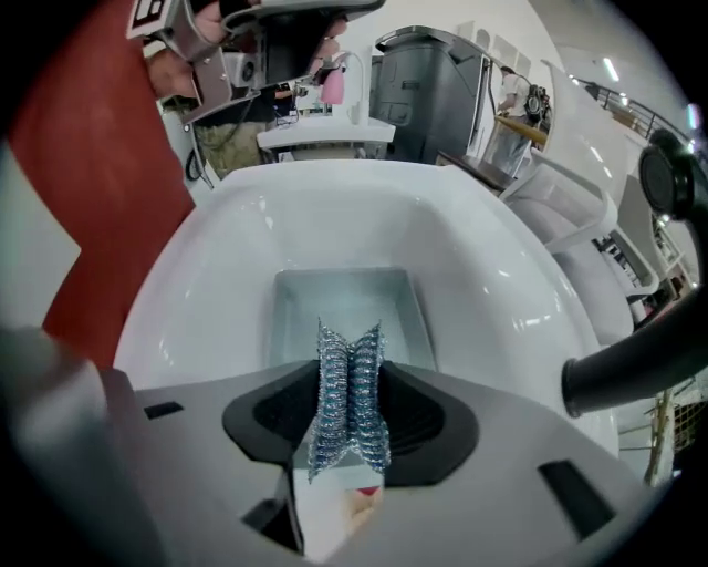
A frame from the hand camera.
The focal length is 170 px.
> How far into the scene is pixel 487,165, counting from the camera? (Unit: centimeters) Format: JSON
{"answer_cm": 62.5}
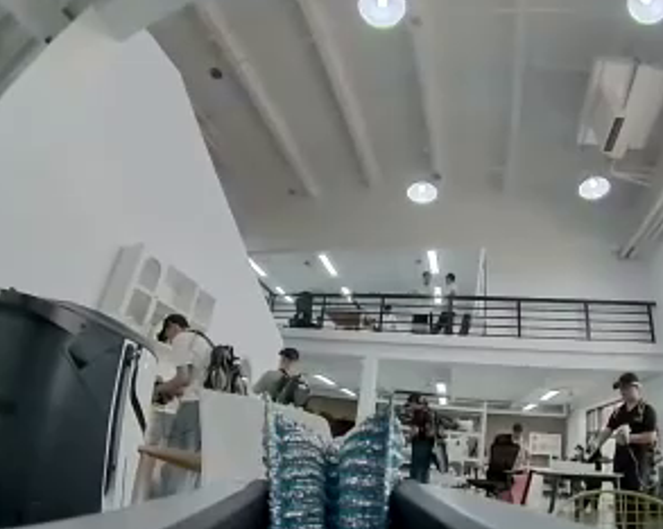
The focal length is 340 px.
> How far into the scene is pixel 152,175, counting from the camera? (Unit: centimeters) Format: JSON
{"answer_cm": 262.3}
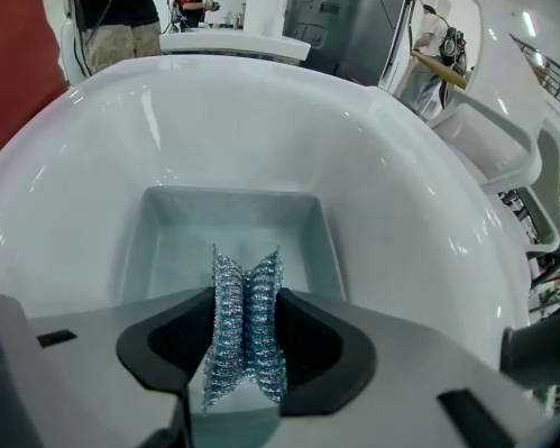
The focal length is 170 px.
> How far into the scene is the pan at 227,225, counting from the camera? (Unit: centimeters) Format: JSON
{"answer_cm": 15.8}
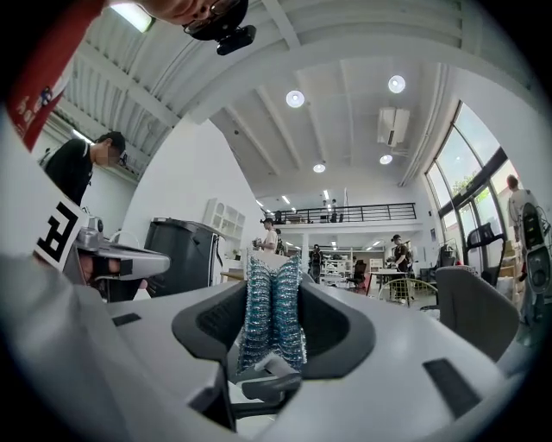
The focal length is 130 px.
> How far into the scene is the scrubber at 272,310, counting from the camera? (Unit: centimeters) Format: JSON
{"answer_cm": 8.5}
